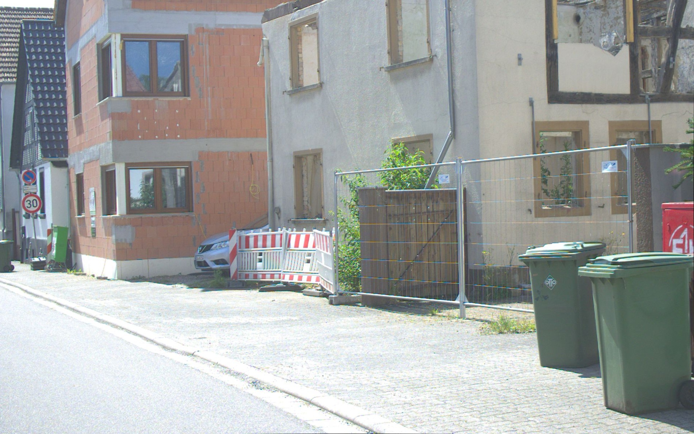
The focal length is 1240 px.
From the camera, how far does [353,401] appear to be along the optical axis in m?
9.72

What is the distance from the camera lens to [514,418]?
8664 millimetres

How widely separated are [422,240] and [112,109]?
13.9 m

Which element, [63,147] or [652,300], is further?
[63,147]

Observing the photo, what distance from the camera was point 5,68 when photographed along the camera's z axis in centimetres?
4982

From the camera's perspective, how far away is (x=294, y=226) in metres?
25.2

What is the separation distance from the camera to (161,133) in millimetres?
29067

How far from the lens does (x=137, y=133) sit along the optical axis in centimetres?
2887

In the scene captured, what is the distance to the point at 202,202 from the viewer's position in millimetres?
29484

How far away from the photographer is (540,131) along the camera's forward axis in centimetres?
1881

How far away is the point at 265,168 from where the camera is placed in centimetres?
2990

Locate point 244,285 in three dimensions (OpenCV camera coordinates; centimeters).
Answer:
(-199, 144, 2443)

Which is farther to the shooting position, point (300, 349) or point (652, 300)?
point (300, 349)

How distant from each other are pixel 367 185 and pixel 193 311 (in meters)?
3.49

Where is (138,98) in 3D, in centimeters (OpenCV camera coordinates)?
(-483, -267, 2907)

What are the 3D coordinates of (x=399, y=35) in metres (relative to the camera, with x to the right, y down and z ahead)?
(0.92, -2.96, 20.86)

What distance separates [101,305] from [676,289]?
49.0 ft

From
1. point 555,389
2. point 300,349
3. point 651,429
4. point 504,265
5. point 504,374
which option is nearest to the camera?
point 651,429

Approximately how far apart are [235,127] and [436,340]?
16653mm

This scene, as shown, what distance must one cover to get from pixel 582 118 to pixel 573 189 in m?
1.33

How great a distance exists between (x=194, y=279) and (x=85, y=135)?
861 cm

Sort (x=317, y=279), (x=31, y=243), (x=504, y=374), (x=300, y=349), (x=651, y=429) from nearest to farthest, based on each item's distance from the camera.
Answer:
(x=651, y=429) < (x=504, y=374) < (x=300, y=349) < (x=317, y=279) < (x=31, y=243)

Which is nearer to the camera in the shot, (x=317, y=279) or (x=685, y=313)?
(x=685, y=313)
